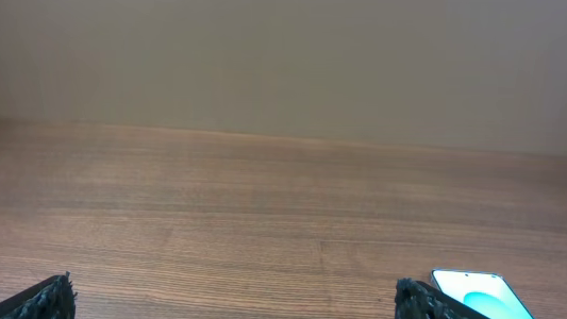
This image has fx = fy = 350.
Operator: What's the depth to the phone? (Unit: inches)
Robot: Approximately 12.7 in
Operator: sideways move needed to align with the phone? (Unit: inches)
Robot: Right by 8.9 in
